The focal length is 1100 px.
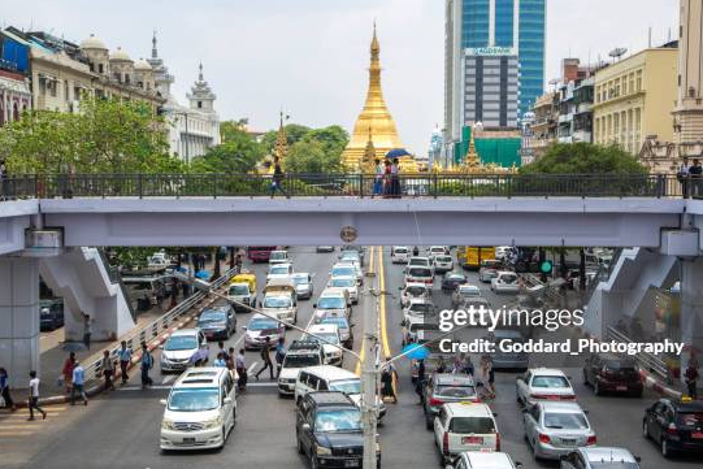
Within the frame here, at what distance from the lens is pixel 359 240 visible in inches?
1244

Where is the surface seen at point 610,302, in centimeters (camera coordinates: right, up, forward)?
(933, -244, 3961)

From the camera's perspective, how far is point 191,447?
25.0m

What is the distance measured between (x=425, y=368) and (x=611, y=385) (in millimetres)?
5663

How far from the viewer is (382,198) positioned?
32.5 m

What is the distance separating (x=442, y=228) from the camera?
103 ft

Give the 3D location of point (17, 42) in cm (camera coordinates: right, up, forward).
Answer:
(-2291, 1319, 7546)

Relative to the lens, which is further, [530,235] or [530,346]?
[530,346]

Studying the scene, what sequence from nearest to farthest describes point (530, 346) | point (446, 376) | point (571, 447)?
point (571, 447) < point (446, 376) < point (530, 346)

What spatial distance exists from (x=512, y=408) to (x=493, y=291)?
26.8 metres

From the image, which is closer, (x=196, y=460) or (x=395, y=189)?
(x=196, y=460)

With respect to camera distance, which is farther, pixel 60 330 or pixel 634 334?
pixel 60 330

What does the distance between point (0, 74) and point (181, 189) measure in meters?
40.2

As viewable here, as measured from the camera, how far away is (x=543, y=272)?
3132 cm

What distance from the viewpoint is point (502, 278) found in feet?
188

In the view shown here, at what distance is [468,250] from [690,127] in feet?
56.7

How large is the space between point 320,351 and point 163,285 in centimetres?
2375

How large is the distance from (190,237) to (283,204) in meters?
2.94

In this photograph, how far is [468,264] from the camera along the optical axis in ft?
241

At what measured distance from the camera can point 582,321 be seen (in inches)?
1681

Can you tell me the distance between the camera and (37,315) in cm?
3327

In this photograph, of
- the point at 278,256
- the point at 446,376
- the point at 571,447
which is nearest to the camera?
the point at 571,447

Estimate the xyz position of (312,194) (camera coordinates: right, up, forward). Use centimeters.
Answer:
(-120, 124, 3388)
